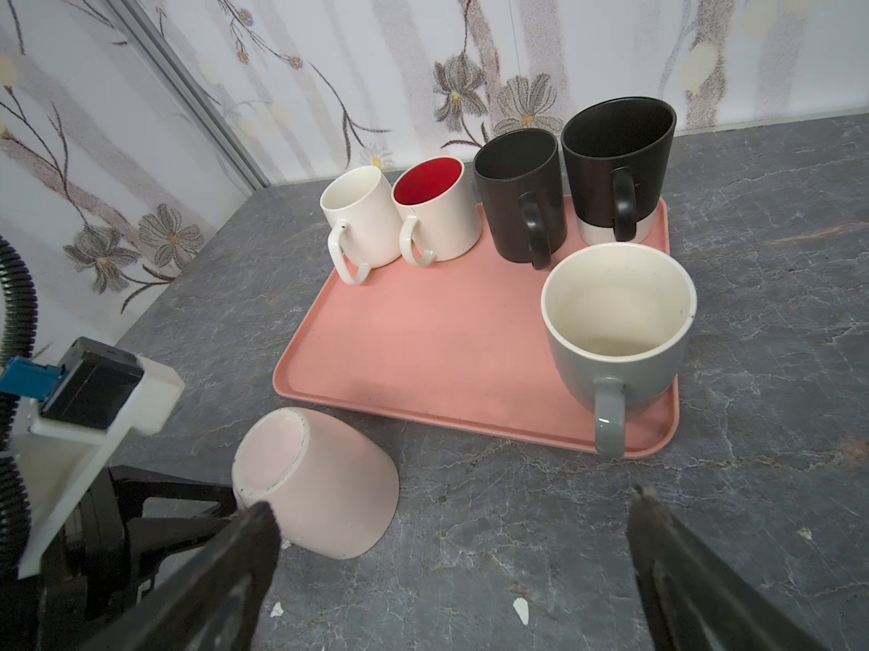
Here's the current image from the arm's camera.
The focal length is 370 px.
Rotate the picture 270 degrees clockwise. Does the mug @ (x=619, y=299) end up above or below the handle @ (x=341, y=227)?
Above
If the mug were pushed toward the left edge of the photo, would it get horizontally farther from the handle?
No
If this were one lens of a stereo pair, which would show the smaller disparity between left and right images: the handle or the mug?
The handle
